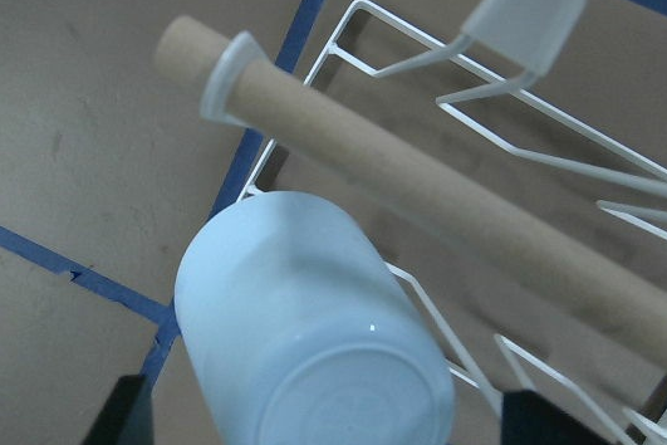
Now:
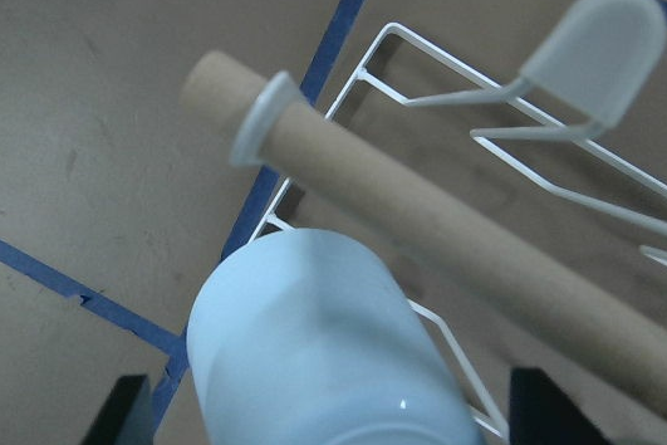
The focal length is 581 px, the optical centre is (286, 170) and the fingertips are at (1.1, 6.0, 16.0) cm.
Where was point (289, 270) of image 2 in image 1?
[264, 226]
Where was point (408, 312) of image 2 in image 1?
[376, 258]
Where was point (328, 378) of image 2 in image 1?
[300, 310]
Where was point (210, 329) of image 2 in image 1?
[195, 284]
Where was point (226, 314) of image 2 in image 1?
[209, 268]
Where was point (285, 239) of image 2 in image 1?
[261, 200]
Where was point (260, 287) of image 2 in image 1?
[239, 241]
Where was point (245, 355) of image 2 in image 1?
[227, 299]
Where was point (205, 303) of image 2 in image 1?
[190, 262]
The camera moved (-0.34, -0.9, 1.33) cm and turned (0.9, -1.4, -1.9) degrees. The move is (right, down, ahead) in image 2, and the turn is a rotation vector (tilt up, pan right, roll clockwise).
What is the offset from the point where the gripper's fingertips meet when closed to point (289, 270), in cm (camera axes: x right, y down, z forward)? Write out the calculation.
In image 1: (264, 226)
Lens distortion: small
With the camera's turn undone = (264, 226) rotated by (-0.9, 1.4, 1.9) degrees = (276, 235)
Parallax in y = 235 - 270 = -35 px
Pixels from centre = 235 - 170 = 65 px
Depth = (focal length × move down - pixels from centre × move ahead) / parallax = (581 × (-0.9) - 65 × 1.33) / (-35) = (-522.9 - 86.45) / (-35) = -609.35 / (-35) = 17.4 cm
Right of the camera = (x - centre x) × depth / focal length = (289 - 286) × 17.4 / 581 = 0.1 cm
Down from the camera = (y - centre y) × depth / focal length = (270 - 170) × 17.4 / 581 = 3.0 cm
From the fingertips = (right, down, depth) - fingertips = (0.1, 3.0, 17.4) - (1.1, 6.0, 16.0) = (-1.0, -3.0, 1.4) cm
Between the fingers? no
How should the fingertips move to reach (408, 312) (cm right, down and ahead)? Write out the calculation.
In image 1: (376, 258)
Lens distortion: small
With the camera's turn undone = (376, 258) rotated by (-0.9, 1.4, 1.9) degrees = (388, 271)
Parallax in y = 271 - 312 = -41 px
Pixels from centre = 271 - 170 = 101 px
Depth = (focal length × move down - pixels from centre × move ahead) / parallax = (581 × (-0.9) - 101 × 1.33) / (-41) = (-522.9 - 134.33) / (-41) = -657.23 / (-41) = 16.0 cm
Right of the camera = (x - centre x) × depth / focal length = (408 - 286) × 16.0 / 581 = 3.4 cm
Down from the camera = (y - centre y) × depth / focal length = (312 - 170) × 16.0 / 581 = 3.9 cm
From the fingertips = (right, down, depth) - fingertips = (3.4, 3.9, 16.0) - (1.1, 6.0, 16.0) = (2.3, -2.1, 0.0) cm
Between the fingers? no
